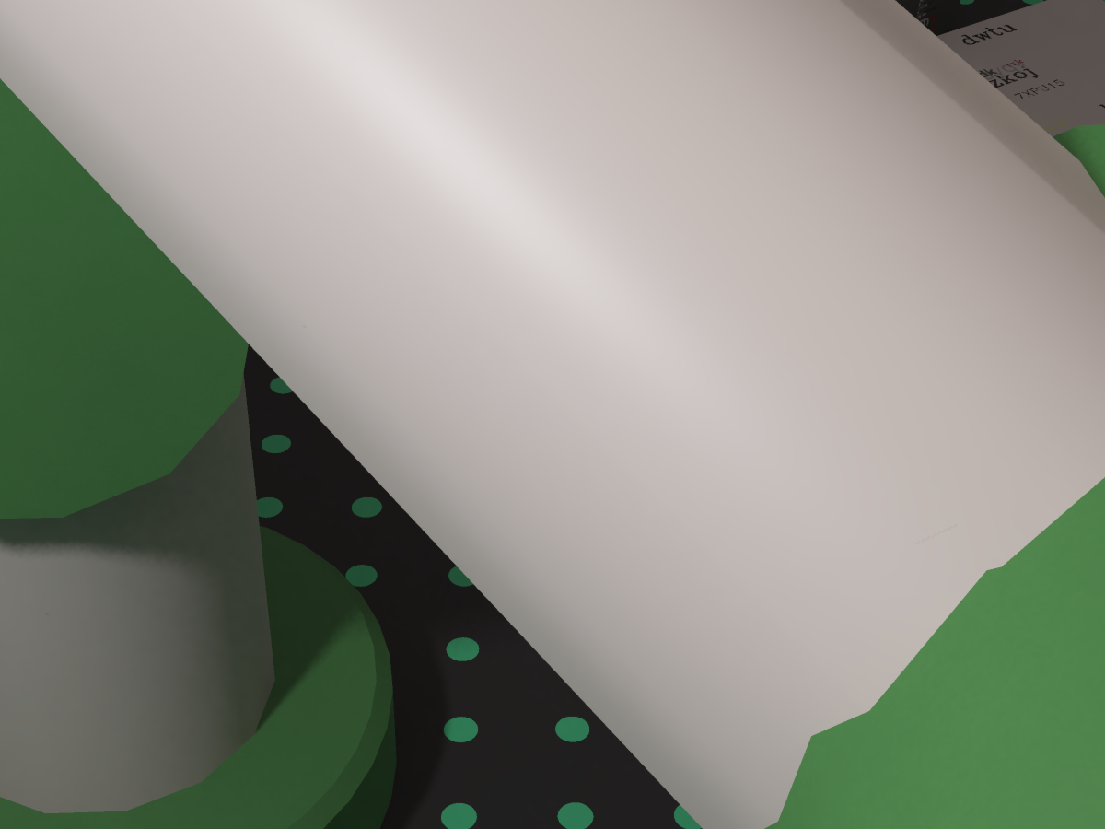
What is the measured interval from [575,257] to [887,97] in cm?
3.7

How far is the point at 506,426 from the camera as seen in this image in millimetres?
211

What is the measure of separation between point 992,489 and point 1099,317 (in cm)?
2.3

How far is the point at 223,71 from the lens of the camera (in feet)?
0.72

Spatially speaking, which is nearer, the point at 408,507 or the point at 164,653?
the point at 408,507

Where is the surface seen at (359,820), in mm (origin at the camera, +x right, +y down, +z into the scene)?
(-47, 99, 496)

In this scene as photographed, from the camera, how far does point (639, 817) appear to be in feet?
1.72

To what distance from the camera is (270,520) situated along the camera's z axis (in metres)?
0.61

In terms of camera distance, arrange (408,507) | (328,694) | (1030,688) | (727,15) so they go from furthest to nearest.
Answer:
(328,694) > (408,507) > (727,15) > (1030,688)

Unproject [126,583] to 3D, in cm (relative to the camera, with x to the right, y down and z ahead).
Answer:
(-9.2, 3.6, 43.7)

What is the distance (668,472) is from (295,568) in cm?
35.3

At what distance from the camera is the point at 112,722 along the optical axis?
459mm

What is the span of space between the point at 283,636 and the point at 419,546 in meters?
0.09

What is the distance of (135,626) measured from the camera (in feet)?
1.46

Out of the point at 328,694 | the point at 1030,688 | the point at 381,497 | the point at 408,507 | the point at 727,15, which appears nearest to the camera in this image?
the point at 1030,688

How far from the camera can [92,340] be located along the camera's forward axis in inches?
14.51

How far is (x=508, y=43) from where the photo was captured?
0.688 feet

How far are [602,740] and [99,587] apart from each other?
0.16m

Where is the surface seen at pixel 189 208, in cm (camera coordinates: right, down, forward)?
(-4.2, -2.4, 23.2)

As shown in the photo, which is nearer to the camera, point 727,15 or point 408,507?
point 727,15

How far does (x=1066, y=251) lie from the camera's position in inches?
8.06

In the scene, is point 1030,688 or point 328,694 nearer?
point 1030,688

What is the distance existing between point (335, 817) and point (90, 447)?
0.453ft
